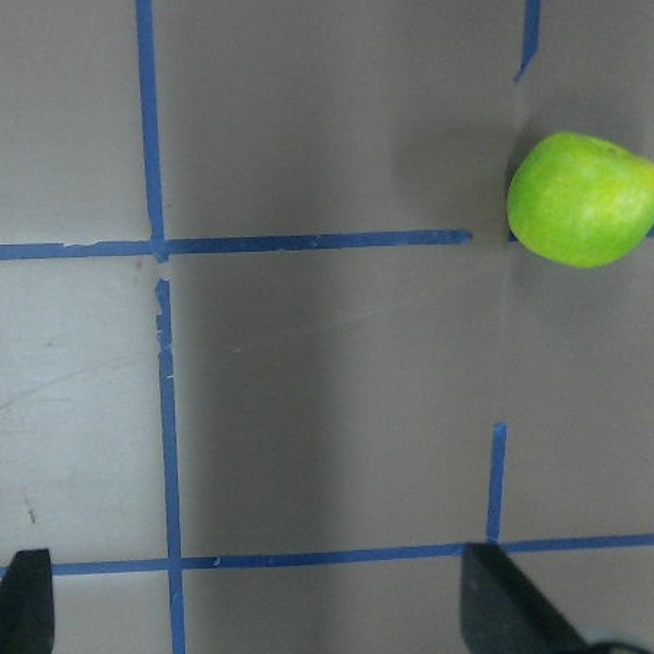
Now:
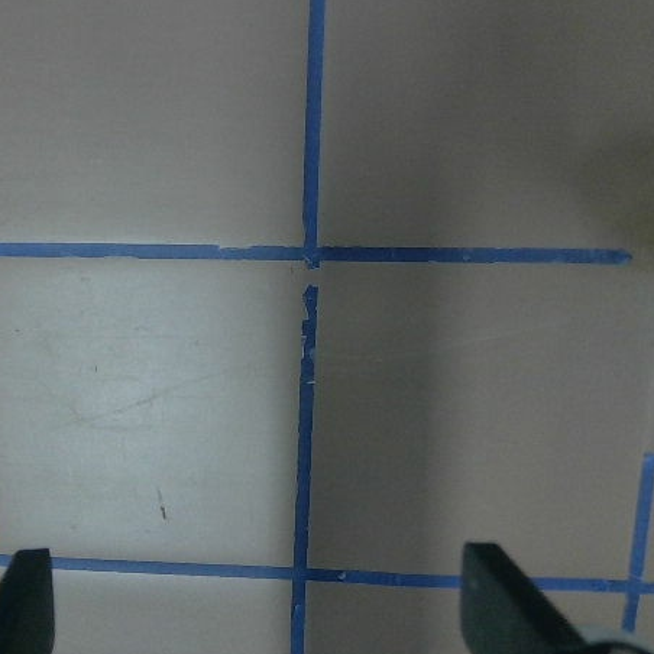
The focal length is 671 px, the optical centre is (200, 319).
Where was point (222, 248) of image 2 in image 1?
[66, 246]
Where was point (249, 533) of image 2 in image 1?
[121, 529]
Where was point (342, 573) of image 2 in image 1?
[216, 560]
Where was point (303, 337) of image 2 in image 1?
[158, 332]
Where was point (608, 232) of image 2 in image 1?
[451, 211]
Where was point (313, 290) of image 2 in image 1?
[164, 284]
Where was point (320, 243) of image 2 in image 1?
[167, 236]
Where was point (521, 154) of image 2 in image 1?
[363, 136]
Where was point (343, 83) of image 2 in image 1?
[178, 68]
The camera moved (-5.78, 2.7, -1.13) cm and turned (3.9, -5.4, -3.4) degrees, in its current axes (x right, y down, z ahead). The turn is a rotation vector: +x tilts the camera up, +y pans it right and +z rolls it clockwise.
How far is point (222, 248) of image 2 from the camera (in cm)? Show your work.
In image 1: (66, 246)
Lens distortion: small
Corrected for the turn = (66, 246) rotated by (-3.9, 5.4, 3.4) degrees = (134, 287)
Disparity in x = 134 - 222 = -88 px
Pixels from centre = 134 - 200 = -66 px
Depth = (focal length * move right - pixels from centre * move ahead) / disparity = (671 * (-5.78) - (-66) * (-1.13)) / (-88) = (-3878.38 - 74.58) / (-88) = -3952.96 / (-88) = 44.9 cm
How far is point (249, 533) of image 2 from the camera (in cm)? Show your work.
In image 1: (121, 529)
Lens distortion: small
Corrected for the turn = (121, 529) rotated by (-3.9, 5.4, 3.4) degrees = (170, 575)
Disparity in x = 170 - 249 = -79 px
Pixels from centre = 170 - 200 = -30 px
Depth = (focal length * move right - pixels from centre * move ahead) / disparity = (671 * (-5.78) - (-30) * (-1.13)) / (-79) = (-3878.38 - 33.9) / (-79) = -3912.28 / (-79) = 49.5 cm
